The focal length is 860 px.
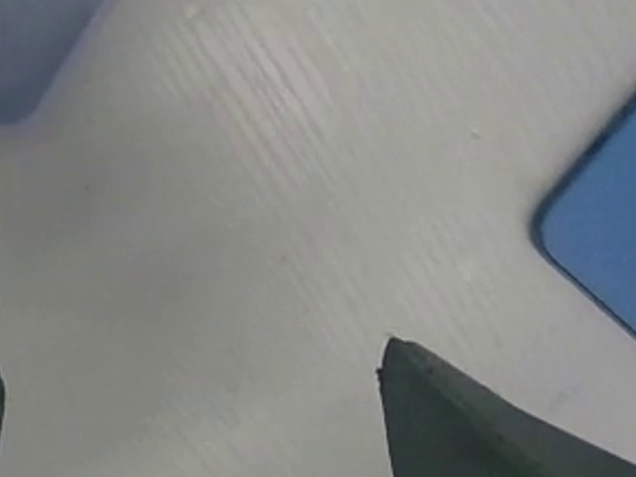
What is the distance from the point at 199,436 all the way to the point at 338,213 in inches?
3.19

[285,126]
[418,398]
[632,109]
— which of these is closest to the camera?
[418,398]

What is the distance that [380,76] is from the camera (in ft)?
0.843

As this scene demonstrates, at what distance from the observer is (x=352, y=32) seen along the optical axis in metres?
0.253

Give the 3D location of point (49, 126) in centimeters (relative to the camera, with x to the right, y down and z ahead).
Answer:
(-7.6, -3.2, 23.7)

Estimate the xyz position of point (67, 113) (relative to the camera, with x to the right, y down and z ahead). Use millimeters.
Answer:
(-71, -35, 238)

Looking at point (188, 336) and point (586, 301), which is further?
point (586, 301)

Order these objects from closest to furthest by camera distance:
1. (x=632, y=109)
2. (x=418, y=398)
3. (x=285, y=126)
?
1. (x=418, y=398)
2. (x=285, y=126)
3. (x=632, y=109)

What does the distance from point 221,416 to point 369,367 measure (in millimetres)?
49

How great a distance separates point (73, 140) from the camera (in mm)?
239

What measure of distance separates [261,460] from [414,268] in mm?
77

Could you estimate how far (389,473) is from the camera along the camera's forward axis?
281mm

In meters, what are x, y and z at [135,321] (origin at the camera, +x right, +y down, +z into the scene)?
(-0.055, 0.025, 0.253)

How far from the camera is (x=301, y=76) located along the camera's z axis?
252 millimetres

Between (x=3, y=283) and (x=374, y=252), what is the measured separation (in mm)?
111

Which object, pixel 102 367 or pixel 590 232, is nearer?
pixel 102 367

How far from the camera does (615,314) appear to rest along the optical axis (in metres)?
0.285

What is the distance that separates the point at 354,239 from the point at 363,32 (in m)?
0.061

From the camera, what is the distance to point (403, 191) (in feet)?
0.869

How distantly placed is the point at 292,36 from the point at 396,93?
35 millimetres

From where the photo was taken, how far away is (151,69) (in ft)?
0.791

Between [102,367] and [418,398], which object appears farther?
[102,367]

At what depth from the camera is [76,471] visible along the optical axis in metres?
0.257
